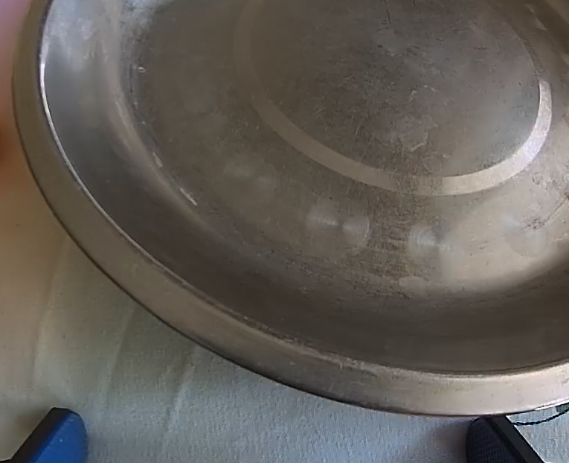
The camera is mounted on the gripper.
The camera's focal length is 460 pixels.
the spot at pixel (268, 385) depth from viewpoint: 3.9 in
the spot at pixel (501, 439) depth from viewpoint: 3.2 in
camera range to the spot at pixel (133, 247): 3.3 in
front-most of the spot at pixel (223, 352), the spot at pixel (523, 31): the spot at pixel (223, 352)
